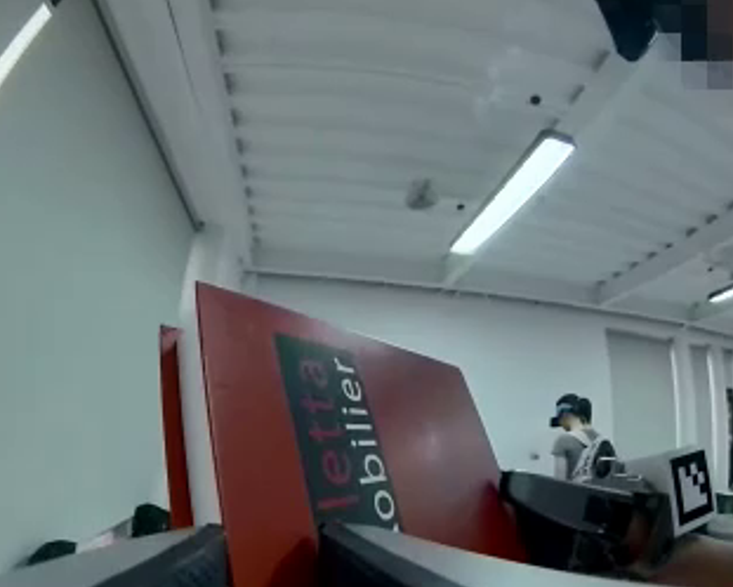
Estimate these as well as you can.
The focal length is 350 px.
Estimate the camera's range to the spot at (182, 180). It's roughly 1.89 m from the lens.
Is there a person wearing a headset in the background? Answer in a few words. Yes, there is.
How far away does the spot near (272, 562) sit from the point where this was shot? I'd say 0.08 m.
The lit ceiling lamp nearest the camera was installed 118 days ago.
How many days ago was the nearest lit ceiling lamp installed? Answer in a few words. 118 days ago
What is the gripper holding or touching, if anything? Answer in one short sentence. The gripper seems to be holding or touching a flat panel with lettering on it.
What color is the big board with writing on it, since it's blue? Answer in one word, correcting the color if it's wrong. Red
